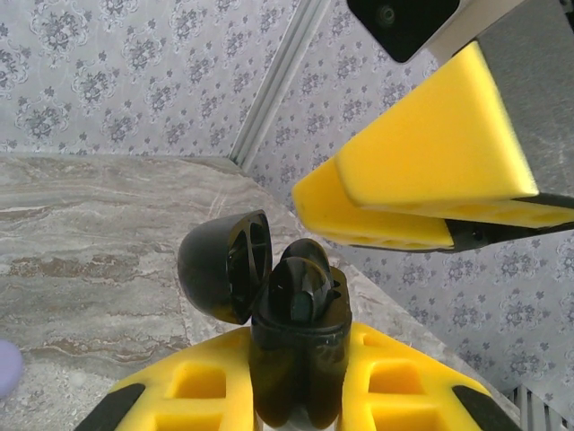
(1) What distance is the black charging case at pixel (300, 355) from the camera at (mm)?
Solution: 63 millimeters.
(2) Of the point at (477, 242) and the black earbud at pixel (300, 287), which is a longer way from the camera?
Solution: The point at (477, 242).
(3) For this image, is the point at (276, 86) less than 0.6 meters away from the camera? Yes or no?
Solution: No.
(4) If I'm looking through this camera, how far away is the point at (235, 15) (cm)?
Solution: 63 centimeters.
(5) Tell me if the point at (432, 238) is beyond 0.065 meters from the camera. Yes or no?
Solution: Yes.
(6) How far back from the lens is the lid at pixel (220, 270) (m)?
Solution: 0.07 meters.
